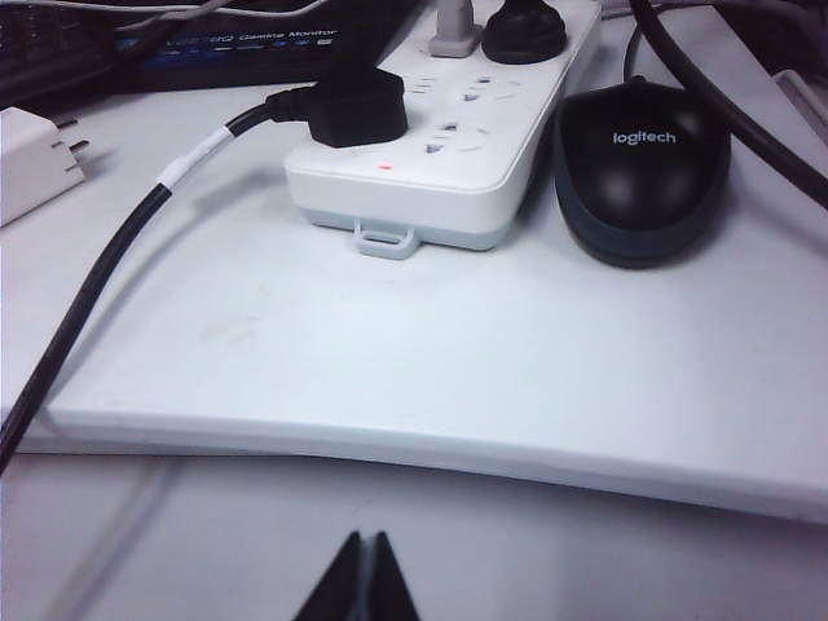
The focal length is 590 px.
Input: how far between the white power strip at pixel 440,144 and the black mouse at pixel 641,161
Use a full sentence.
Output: A string stretched from the white power strip at pixel 440,144 to the black mouse at pixel 641,161 would measure 7.1 centimeters.
